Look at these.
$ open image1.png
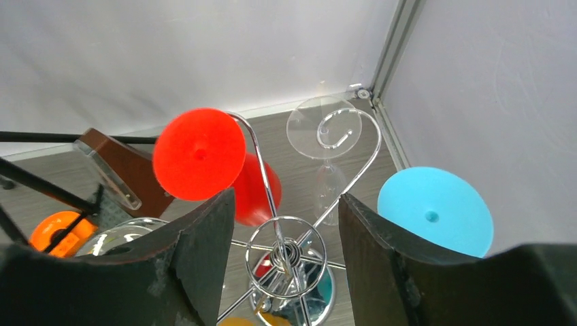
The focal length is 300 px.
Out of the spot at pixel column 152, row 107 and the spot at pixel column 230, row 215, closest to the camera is the spot at pixel column 230, row 215.
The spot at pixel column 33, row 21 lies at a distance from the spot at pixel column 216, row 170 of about four hundred fifteen millimetres.
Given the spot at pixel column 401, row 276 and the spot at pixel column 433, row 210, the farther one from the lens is the spot at pixel column 433, row 210.
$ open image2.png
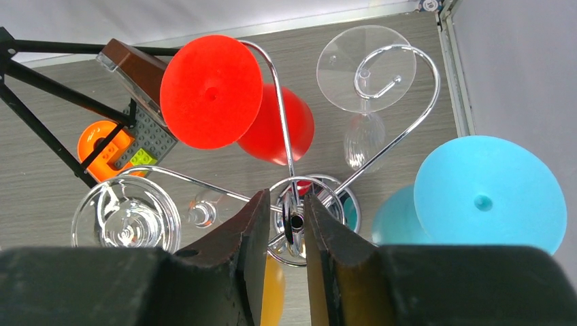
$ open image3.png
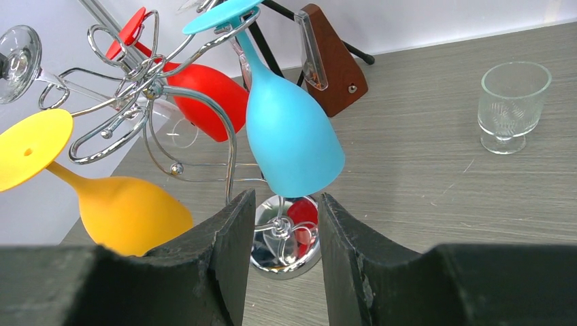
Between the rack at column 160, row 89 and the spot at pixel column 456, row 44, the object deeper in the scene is the spot at pixel column 456, row 44.
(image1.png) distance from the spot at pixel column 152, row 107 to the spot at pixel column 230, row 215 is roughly five hundred forty-nine millimetres
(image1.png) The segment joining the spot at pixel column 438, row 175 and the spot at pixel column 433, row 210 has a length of twenty-eight millimetres.
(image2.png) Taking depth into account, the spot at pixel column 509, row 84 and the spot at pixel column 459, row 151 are three hundred fifty-nine millimetres apart.
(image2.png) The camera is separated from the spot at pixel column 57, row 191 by five hundred sixty-six millimetres.
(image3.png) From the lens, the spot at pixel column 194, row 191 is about six hundred thirty-nine millimetres away.
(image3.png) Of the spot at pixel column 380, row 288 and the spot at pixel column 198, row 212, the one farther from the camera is the spot at pixel column 198, row 212.
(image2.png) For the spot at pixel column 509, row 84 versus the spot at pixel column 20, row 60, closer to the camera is the spot at pixel column 509, row 84.
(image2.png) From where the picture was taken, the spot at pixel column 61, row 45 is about three hundred fifty-nine millimetres away.
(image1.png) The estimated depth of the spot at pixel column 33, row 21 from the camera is four hundred eleven millimetres.
